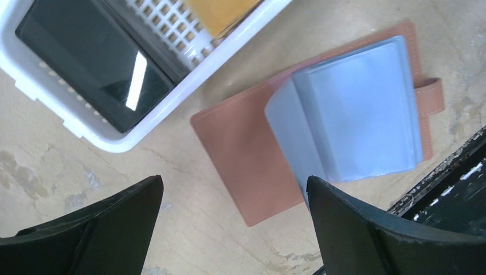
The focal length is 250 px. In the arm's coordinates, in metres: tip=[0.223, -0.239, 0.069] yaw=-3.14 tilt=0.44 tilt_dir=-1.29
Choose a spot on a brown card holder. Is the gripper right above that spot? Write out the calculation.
Brown card holder: pixel (231, 127)
Where the gripper would land: (240, 155)
Offset right in the picture: about -0.006 m
Offset up in the picture: about 0.021 m
Picture right, in the arm's axes = (cos(yaw), sin(yaw)) = (cos(-3.14), sin(-3.14)) = (-1.000, -0.002)
Picture up, in the arm's axes = (-sin(yaw), cos(yaw)) = (0.002, -1.000)
Move = offset right * picture right + offset up * picture up = -0.006 * (-1.000, -0.002) + 0.021 * (0.002, -1.000) = (0.006, -0.021) m
Target = tip + move = (0.223, -0.239) + (0.006, -0.021) = (0.229, -0.260) m
Length of the move = sqrt(0.006^2 + (-0.021)^2) = 0.022 m
Lined up (within 0.02 m)? 0.022 >= 0.02, so no
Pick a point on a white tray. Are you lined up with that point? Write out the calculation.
White tray: pixel (164, 14)
Where the gripper would land: (240, 155)
Offset right in the picture: about -0.054 m
Offset up in the picture: about 0.092 m
Picture right, in the arm's axes = (cos(yaw), sin(yaw)) = (cos(-3.14), sin(-3.14)) = (-1.000, -0.002)
Picture up, in the arm's axes = (-sin(yaw), cos(yaw)) = (0.002, -1.000)
Move = offset right * picture right + offset up * picture up = -0.054 * (-1.000, -0.002) + 0.092 * (0.002, -1.000) = (0.054, -0.092) m
Target = tip + move = (0.223, -0.239) + (0.054, -0.092) = (0.277, -0.331) m
Length of the move = sqrt(0.054^2 + (-0.092)^2) = 0.107 m
Lined up (within 0.02 m)? 0.107 >= 0.02, so no
